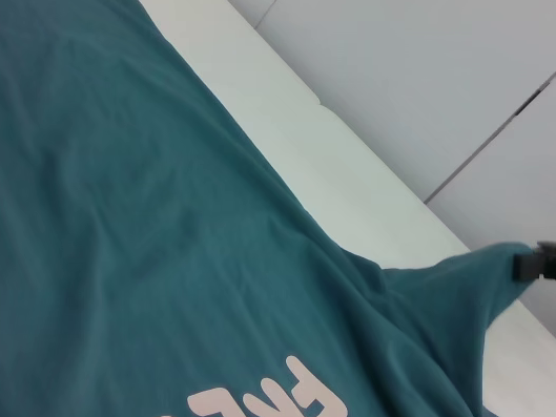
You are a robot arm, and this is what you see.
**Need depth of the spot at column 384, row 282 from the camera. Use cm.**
That's 52.1 cm.

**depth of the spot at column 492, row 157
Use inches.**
Depth: 34.1 in.

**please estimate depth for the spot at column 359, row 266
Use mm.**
Close to 520 mm.

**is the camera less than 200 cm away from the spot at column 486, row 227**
Yes

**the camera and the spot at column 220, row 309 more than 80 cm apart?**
No

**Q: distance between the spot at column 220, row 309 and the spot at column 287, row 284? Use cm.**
Best guess: 8.3 cm.

